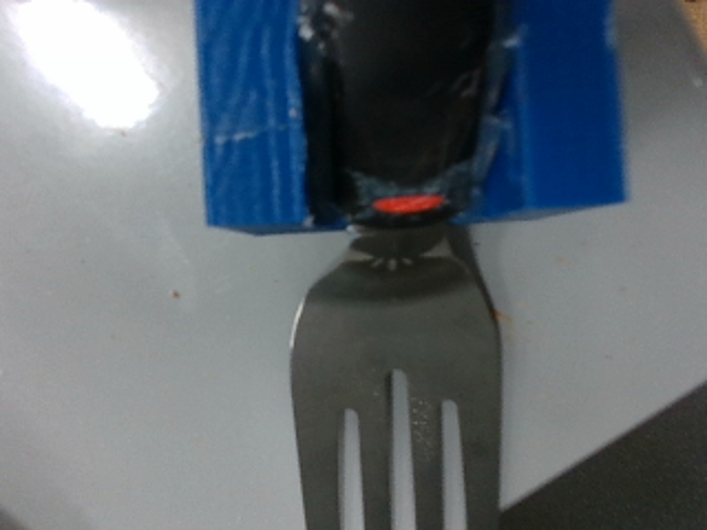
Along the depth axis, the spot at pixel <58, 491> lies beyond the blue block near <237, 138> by 6.4 centimetres.
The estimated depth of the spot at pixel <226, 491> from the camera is 14.6 centimetres.
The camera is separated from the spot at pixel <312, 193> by 8.3 centimetres.
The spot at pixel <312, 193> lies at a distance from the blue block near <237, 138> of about 1.1 centimetres.
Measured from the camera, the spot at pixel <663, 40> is 12.6 centimetres away.
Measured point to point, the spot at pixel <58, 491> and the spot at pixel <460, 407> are 8.7 centimetres apart.
